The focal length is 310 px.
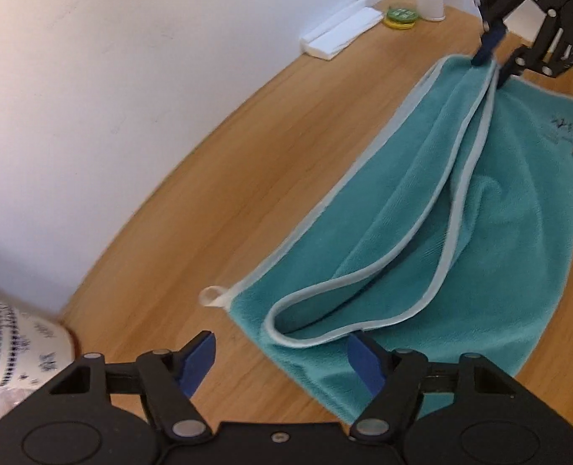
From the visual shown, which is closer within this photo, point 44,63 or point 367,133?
point 44,63

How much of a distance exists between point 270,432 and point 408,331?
0.469 ft

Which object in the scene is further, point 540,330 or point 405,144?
point 405,144

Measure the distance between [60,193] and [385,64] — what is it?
330 mm

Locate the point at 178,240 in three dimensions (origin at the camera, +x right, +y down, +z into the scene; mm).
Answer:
(-89, 5, 249)

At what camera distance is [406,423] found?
6.1 cm

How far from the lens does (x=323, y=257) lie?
0.206m

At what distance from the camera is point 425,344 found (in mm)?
169

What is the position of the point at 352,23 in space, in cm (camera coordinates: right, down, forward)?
(7.9, -25.5, 31.5)

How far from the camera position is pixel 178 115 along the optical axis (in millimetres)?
280

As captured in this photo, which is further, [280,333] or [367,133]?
[367,133]

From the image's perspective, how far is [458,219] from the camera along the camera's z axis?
0.183 m

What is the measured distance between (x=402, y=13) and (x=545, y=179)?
0.895 ft

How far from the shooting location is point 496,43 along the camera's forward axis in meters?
0.218

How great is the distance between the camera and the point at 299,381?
0.591ft

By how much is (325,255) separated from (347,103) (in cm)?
14.6

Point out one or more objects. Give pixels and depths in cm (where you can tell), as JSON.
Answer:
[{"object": "wooden table", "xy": [198, 224], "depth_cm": 25.0}, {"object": "teal towel", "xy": [470, 233], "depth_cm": 18.7}, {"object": "patterned paper cup", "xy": [1, 342]}]

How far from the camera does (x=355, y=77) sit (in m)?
0.277
